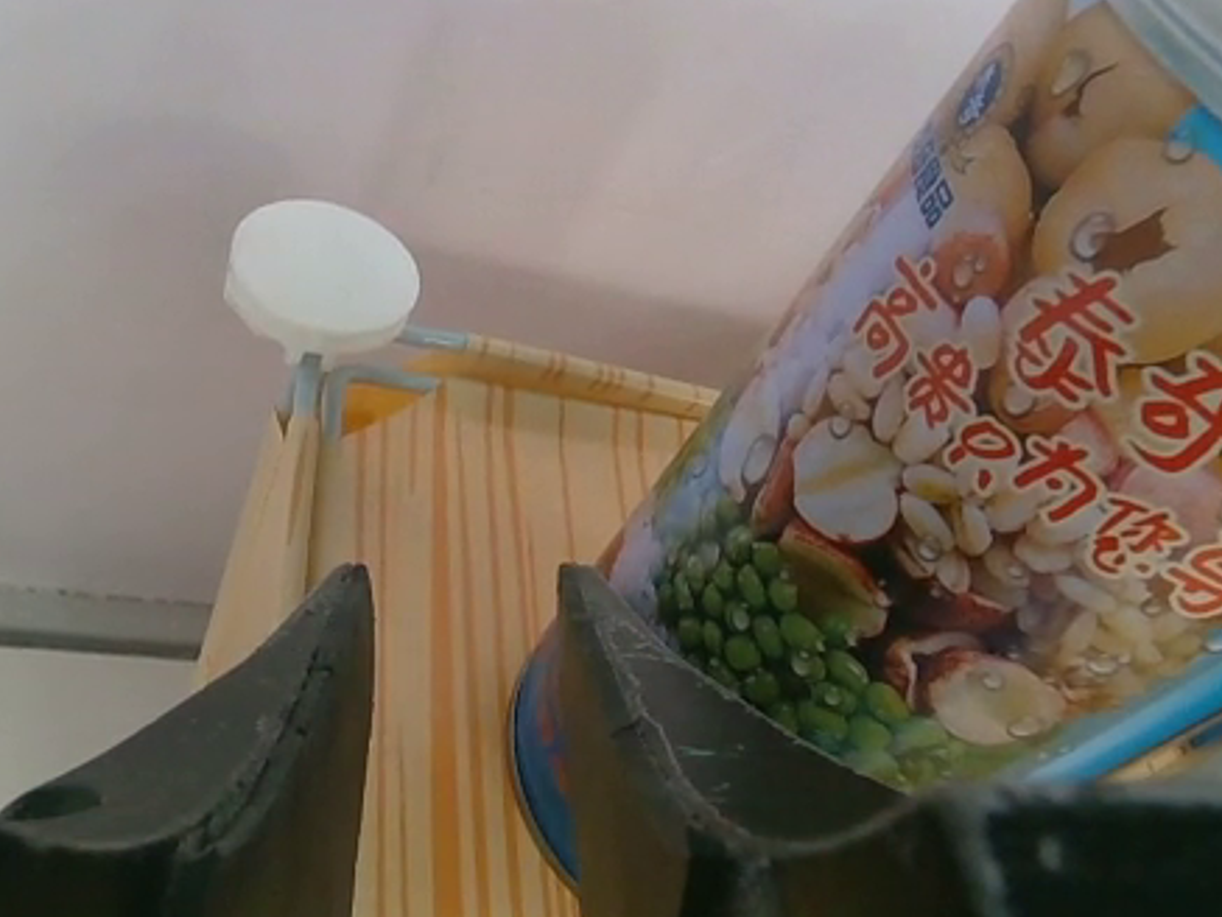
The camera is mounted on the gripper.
In a 1x2 grid whose cells are indexed by decreasing x, which cell contains the white round knob, column 1 or column 0?
=> Column 1.
Sweeping sideways from the photo's centre, which direction gets you to the white round knob before you hit the edge, right or left?
=> Left.
